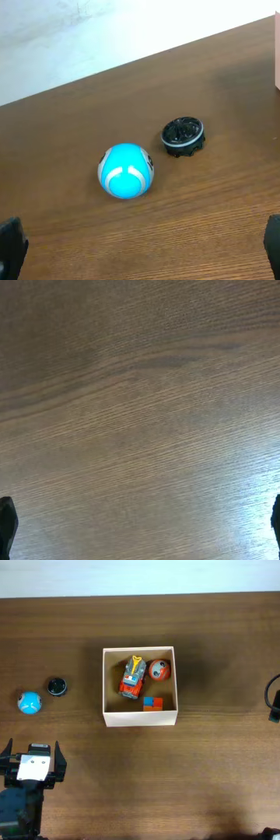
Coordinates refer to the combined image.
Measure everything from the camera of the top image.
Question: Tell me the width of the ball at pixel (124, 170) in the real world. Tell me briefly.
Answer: About 58 mm.

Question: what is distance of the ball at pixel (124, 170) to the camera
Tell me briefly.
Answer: About 250 mm from the camera.

